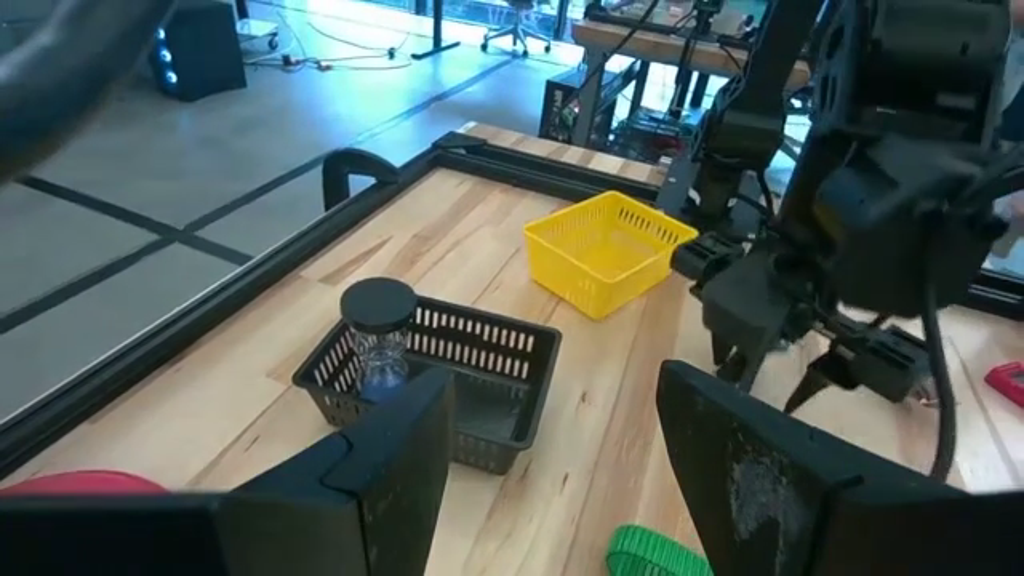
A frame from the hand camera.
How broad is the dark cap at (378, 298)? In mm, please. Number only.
43
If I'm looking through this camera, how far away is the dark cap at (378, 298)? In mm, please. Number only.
317
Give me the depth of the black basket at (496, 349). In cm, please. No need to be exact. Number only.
40
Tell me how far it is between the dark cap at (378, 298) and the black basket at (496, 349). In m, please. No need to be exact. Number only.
0.11
